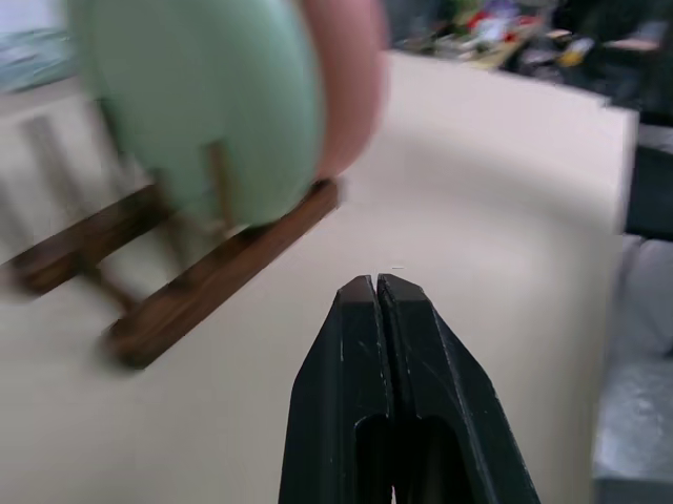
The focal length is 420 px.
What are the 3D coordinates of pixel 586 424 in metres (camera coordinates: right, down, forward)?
(0.130, 0.089, 0.213)

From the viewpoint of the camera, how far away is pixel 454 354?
0.226 ft

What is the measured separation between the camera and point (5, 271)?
26.4 cm

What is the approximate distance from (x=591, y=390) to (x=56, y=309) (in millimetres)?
312

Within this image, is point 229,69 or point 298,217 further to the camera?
point 298,217

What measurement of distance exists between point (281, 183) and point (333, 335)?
6.49 inches

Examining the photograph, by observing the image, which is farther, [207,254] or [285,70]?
[207,254]

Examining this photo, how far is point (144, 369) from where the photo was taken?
0.218m

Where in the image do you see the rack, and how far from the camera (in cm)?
(210, 278), 24.3 cm

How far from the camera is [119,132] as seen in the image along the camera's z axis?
0.258 m

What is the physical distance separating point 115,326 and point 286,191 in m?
0.115

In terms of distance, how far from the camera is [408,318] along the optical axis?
7.4 centimetres

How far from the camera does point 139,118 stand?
241 millimetres

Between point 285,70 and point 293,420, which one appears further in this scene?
point 285,70

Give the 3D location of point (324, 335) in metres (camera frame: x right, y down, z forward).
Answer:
(-0.002, 0.015, 0.074)

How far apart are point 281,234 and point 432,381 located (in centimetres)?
23.0

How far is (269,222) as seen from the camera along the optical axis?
0.266 metres

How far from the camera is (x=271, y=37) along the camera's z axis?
0.179 m
